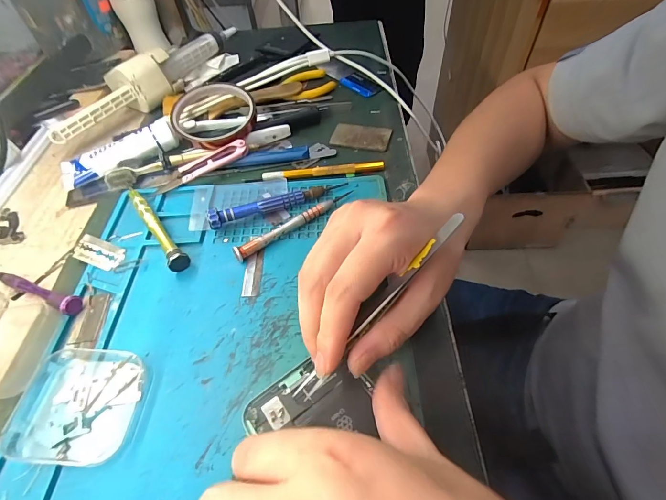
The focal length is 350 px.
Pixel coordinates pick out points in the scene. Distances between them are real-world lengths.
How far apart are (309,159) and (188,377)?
0.222 metres

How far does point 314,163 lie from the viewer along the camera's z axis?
13.74 inches

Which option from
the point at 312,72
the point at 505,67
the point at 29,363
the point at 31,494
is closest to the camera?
the point at 31,494

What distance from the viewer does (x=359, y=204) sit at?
7.95 inches

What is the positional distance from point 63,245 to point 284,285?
8.18 inches

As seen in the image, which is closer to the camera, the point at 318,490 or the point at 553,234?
the point at 318,490

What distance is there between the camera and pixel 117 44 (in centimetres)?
49.5

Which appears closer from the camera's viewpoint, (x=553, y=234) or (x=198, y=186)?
(x=198, y=186)

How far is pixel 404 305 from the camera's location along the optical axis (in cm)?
19.7

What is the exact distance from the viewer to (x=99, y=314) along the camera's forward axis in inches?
10.23

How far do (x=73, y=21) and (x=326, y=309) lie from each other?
53.5cm

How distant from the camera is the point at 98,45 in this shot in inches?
18.93

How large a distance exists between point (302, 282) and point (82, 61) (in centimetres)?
49.1

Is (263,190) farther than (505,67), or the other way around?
(505,67)

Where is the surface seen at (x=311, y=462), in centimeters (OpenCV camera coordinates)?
(-0.8, 8.0, 13.3)

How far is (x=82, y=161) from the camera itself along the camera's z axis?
13.75 inches

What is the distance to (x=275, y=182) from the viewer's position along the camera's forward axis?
0.331 metres

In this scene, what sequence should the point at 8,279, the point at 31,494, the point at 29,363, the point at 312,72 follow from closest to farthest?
the point at 31,494 → the point at 29,363 → the point at 8,279 → the point at 312,72

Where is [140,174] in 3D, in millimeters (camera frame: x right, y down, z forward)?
(-188, -74, 343)

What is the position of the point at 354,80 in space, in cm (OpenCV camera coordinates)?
(2.6, -20.7, 43.0)

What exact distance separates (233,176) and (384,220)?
0.212 m

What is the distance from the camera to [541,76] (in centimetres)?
33.4

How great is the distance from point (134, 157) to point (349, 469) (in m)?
0.350
